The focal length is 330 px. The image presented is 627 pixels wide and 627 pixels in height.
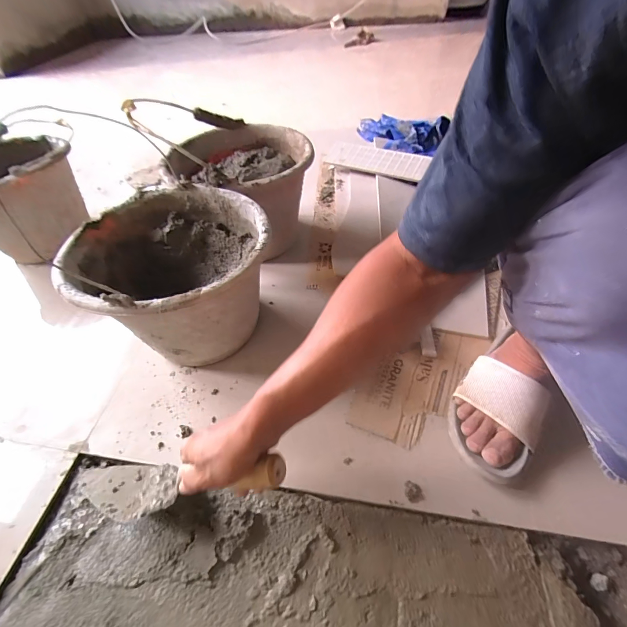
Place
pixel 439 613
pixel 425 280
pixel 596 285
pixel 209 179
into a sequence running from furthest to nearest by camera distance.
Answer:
pixel 209 179, pixel 439 613, pixel 425 280, pixel 596 285

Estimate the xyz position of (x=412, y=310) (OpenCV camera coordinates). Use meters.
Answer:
(0.081, -0.003, 0.269)

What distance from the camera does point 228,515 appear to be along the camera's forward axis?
401 mm

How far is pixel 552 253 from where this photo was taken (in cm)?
19.7

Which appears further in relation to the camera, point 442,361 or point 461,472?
point 442,361

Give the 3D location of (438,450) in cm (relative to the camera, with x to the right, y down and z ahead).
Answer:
(16.8, 18.4, 44.0)

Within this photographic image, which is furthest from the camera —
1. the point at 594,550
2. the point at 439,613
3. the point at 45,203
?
the point at 45,203

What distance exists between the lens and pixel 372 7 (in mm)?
1832

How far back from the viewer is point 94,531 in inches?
15.99

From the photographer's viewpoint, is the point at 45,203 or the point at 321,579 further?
the point at 45,203

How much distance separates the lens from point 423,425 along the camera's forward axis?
46.2cm

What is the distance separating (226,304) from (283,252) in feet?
0.99

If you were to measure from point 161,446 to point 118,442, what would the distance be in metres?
0.07

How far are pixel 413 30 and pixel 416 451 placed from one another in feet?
7.52

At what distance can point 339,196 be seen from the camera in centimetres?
83.9

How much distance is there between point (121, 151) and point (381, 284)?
1.13m

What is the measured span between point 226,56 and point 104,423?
2310 mm

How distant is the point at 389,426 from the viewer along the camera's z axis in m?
0.46

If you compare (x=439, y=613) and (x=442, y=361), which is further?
(x=442, y=361)

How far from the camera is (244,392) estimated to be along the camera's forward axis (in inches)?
20.19

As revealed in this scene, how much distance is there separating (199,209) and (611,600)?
737 millimetres

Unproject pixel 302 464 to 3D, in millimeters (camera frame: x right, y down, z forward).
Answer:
(-14, 202, 436)

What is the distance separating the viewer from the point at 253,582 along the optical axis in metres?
0.37
